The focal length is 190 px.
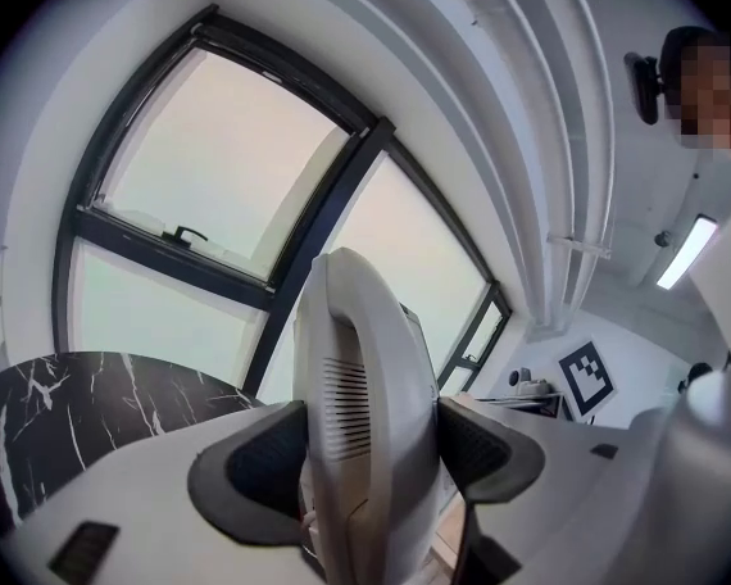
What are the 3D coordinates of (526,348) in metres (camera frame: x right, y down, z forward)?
(2.566, 0.858, 2.450)

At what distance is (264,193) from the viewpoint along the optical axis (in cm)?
64.1

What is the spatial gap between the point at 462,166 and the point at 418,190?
0.302 meters

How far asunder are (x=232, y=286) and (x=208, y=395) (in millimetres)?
401

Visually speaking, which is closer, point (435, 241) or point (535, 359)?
point (435, 241)

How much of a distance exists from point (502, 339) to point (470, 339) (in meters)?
0.850

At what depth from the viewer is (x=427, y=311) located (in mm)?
1309

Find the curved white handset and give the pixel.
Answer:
(364, 415)

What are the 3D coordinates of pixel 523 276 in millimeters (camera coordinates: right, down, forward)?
(1324, -156, 1346)

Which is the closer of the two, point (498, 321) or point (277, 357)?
point (277, 357)

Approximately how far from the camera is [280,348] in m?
0.853

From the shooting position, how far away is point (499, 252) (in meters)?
1.169

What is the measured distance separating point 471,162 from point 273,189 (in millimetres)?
782

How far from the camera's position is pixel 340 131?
672 millimetres

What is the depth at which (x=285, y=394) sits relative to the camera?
933mm

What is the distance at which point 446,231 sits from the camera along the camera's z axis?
1185 millimetres

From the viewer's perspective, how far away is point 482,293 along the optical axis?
65.00 inches

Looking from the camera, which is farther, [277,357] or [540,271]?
[540,271]
